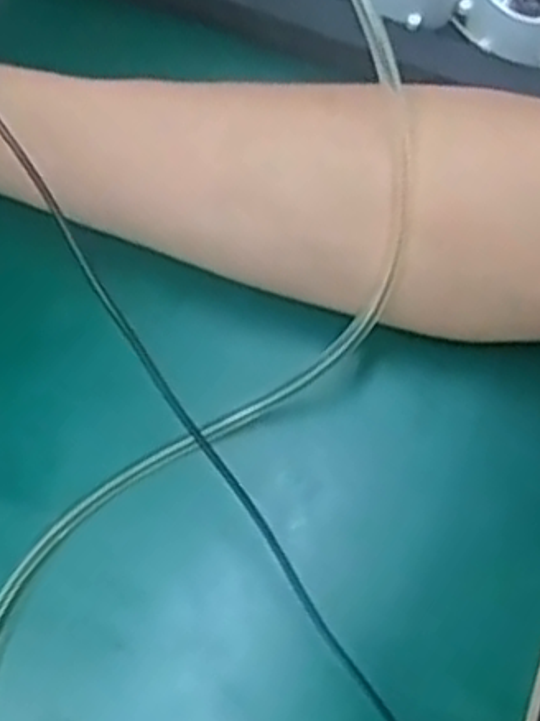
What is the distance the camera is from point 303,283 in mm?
370

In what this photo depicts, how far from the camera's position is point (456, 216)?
1.087ft

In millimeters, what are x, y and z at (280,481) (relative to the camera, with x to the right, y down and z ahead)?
(4, 44, 373)

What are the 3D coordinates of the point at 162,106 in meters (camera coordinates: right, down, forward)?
(-0.038, -0.089, 0.358)

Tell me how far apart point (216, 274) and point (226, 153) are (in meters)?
0.050

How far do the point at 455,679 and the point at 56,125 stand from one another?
23.7cm

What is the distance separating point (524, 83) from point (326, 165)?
0.382 ft

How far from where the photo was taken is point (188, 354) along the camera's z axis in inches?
14.96

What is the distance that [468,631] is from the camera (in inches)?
14.19

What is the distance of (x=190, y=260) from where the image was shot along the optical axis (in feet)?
1.250

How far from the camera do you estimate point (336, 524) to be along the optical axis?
1.226 feet

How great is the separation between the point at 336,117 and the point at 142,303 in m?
0.101

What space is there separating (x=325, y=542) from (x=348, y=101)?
15.4cm

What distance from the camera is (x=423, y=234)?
1.107ft

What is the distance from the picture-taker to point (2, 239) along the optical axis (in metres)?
0.397

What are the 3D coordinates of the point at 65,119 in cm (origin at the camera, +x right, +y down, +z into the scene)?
(-7.2, -8.5, 36.3)

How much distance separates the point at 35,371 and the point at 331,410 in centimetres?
11.3

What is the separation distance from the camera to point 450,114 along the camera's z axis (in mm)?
340
